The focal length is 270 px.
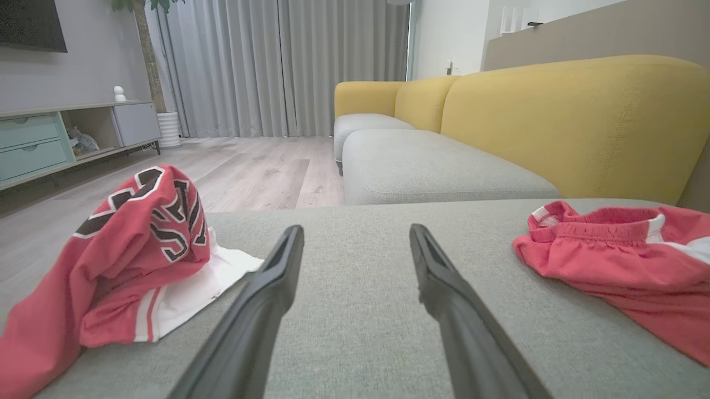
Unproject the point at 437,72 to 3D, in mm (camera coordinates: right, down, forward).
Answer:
(758, -1291, 2492)

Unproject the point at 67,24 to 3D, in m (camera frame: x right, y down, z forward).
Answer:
(-2.208, -1.443, 1.903)

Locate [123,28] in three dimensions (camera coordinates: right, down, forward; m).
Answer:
(-2.244, -1.781, 2.486)

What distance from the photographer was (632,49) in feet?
2.790

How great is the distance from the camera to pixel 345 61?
11.109ft

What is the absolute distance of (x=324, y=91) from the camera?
3.496 meters

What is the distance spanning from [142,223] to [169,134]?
3.257 meters

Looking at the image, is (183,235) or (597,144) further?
(597,144)

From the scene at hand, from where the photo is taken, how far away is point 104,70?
2279 mm

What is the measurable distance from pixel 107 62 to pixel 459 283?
3.459 meters

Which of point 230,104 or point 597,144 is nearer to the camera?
point 597,144

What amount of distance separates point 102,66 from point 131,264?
3186mm

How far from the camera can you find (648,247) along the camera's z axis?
0.754 ft

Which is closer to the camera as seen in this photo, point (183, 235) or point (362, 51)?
point (183, 235)

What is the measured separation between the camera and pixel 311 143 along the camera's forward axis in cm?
315.3

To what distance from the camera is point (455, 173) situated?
0.757 m

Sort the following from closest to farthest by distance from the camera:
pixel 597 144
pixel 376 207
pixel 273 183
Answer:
pixel 376 207
pixel 597 144
pixel 273 183

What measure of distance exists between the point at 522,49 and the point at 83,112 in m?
3.009

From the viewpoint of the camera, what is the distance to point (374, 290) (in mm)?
273

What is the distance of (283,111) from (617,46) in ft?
10.832

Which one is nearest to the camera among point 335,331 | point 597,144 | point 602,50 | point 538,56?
point 335,331

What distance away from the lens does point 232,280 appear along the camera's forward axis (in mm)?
279
